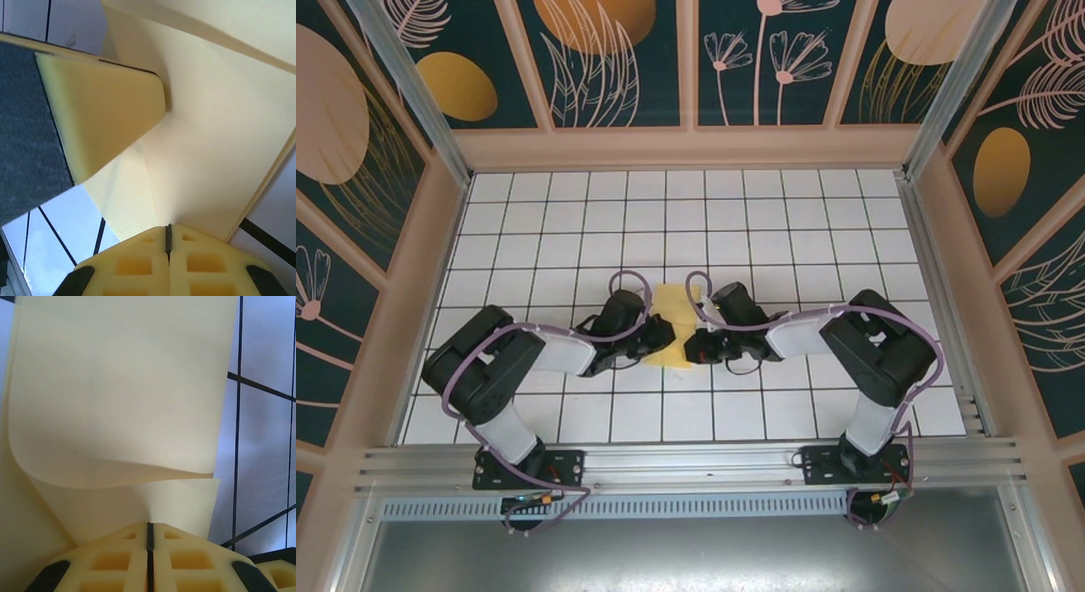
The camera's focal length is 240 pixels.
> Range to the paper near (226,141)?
Approx. 77 millimetres
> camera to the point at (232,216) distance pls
Approx. 77 millimetres
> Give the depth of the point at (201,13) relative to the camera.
Approx. 80 millimetres
